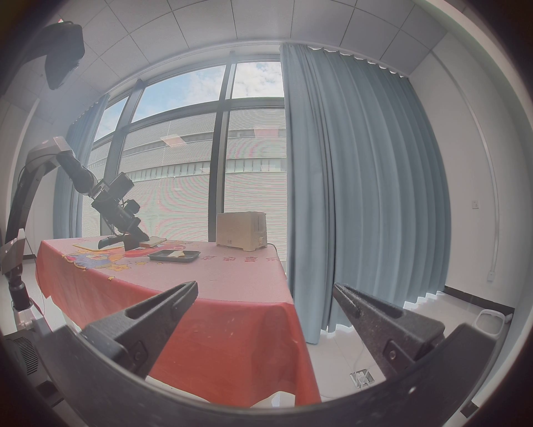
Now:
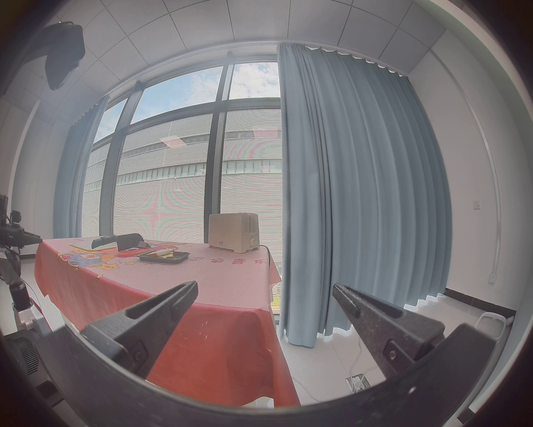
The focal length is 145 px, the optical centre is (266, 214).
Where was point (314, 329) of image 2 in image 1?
[318, 325]
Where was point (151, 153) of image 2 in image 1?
[153, 151]
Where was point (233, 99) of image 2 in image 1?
[236, 99]
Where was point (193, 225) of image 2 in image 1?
[196, 224]
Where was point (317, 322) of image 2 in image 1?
[321, 318]
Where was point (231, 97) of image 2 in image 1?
[233, 96]
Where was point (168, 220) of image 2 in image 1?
[171, 219]
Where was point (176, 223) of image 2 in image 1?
[179, 222]
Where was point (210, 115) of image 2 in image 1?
[211, 114]
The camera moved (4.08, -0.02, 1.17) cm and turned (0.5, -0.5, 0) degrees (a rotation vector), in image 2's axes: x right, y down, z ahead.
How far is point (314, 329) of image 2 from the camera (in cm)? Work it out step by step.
Same point in image 1: (318, 325)
Lens distortion: too large to triangulate
Depth ≈ 79.1 cm
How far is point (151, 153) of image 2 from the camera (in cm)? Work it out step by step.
Same point in image 1: (153, 151)
Lens distortion: too large to triangulate
Depth ≈ 119.2 cm
